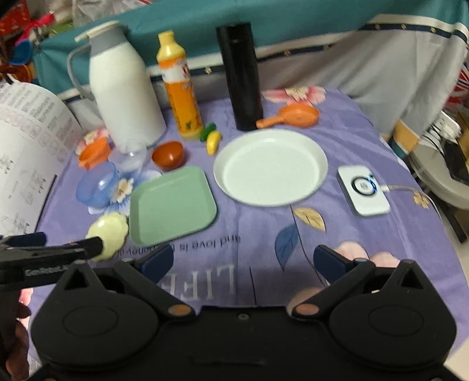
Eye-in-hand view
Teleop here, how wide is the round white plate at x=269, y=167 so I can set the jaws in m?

0.189 m

